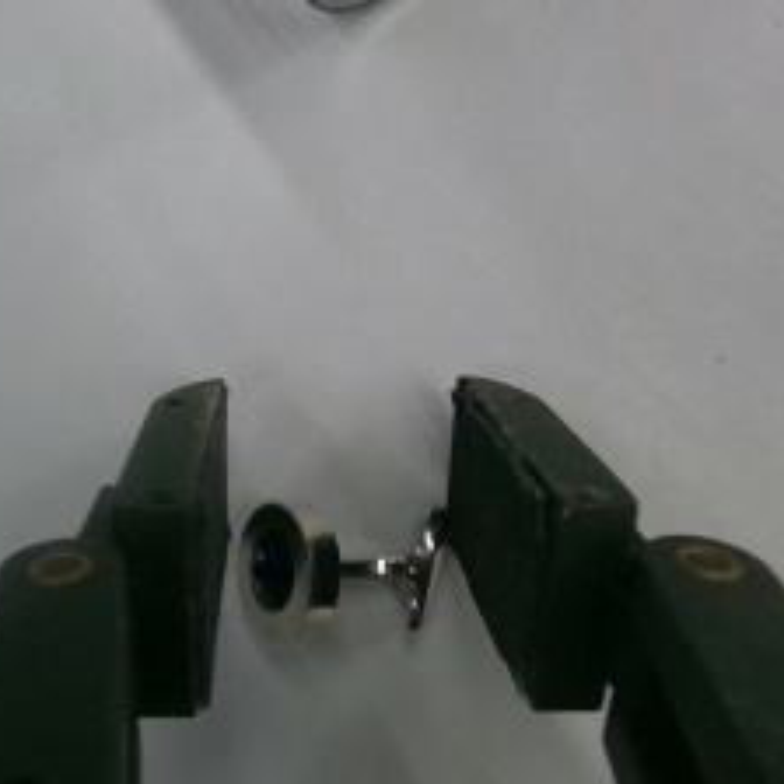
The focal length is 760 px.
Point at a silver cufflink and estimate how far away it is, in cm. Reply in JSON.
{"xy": [295, 568], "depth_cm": 10.7}
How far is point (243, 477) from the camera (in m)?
0.112
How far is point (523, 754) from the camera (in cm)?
10.5
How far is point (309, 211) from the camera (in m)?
0.117
